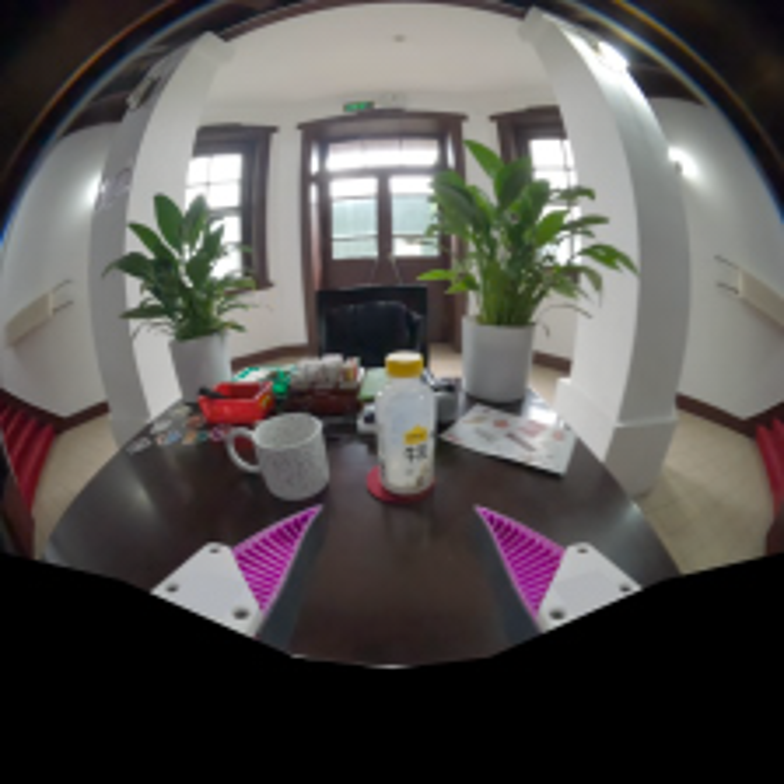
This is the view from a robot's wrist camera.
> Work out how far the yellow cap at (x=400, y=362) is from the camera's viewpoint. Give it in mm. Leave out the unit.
310
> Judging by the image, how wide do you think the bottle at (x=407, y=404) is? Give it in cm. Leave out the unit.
6.1
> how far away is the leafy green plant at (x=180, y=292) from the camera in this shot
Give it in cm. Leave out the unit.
51.6
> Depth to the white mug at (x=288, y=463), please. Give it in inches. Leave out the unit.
13.3
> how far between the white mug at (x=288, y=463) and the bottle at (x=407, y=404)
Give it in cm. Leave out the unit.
15.6
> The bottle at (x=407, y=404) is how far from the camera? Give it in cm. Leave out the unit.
31.6
